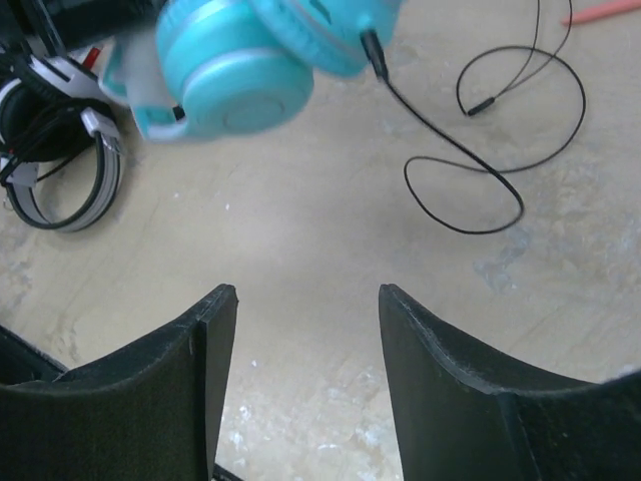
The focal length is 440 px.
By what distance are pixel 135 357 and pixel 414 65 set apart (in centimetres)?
42.5

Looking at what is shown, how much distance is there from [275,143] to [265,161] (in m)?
0.02

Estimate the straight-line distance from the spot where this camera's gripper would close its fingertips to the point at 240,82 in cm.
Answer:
10.5

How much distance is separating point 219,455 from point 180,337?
35.7cm

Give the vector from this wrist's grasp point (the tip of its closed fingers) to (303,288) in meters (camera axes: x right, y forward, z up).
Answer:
(-0.011, 0.263, -0.027)

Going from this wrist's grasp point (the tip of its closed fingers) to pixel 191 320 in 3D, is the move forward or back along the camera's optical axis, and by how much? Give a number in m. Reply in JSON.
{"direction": "back", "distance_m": 0.044}

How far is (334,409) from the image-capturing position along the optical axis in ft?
1.23

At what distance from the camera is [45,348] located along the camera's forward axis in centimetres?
49.7

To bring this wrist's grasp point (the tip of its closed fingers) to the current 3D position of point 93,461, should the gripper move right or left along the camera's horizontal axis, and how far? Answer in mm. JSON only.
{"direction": "left", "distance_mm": 25}

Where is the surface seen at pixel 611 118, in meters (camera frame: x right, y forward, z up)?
(0.241, 0.363, 0.101)

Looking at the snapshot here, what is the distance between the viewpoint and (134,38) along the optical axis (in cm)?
27.3

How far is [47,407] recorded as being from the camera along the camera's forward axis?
4.4 cm

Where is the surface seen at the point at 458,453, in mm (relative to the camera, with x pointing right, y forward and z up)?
(22, 70, -35)

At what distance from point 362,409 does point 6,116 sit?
1.637ft

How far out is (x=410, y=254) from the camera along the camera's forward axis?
1.273 feet

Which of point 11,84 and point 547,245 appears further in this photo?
point 11,84

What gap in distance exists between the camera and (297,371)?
393 mm

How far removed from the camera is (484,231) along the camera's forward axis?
373 millimetres

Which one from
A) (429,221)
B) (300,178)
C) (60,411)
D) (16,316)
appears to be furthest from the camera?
(16,316)

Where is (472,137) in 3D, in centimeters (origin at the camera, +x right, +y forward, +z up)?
(13.7, 39.7, 9.3)

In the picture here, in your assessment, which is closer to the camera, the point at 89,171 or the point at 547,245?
the point at 547,245

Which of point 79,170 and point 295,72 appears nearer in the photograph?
point 295,72

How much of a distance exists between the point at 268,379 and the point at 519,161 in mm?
295

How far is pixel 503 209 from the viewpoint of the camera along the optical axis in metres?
0.37

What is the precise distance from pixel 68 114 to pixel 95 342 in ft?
0.84

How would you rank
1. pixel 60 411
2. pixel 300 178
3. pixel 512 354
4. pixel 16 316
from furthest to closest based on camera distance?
1. pixel 16 316
2. pixel 300 178
3. pixel 512 354
4. pixel 60 411

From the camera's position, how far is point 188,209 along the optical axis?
48.0 centimetres
